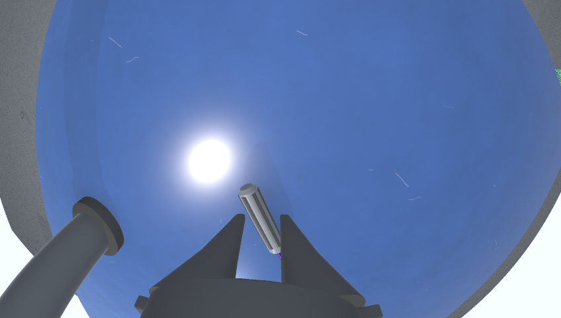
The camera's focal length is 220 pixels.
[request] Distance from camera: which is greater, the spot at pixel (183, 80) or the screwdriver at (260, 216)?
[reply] The farther one is the screwdriver at (260, 216).
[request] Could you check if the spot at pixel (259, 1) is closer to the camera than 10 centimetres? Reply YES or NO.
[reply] NO.
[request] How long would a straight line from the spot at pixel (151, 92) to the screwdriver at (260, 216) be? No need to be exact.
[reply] Roughly 15 centimetres in a straight line.
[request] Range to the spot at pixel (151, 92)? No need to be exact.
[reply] I'd say 16 centimetres.
